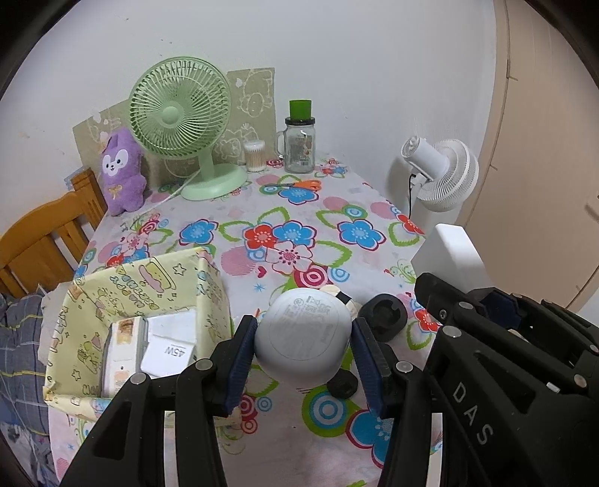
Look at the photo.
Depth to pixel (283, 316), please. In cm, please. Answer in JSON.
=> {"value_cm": 10.9}
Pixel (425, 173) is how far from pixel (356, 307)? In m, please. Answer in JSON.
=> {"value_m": 0.632}
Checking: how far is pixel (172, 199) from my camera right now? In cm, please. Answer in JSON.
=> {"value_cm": 48.4}
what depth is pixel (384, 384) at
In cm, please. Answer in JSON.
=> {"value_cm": 6.6}
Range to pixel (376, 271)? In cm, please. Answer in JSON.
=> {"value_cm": 31.8}
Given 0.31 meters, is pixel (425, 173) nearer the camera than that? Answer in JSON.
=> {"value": false}
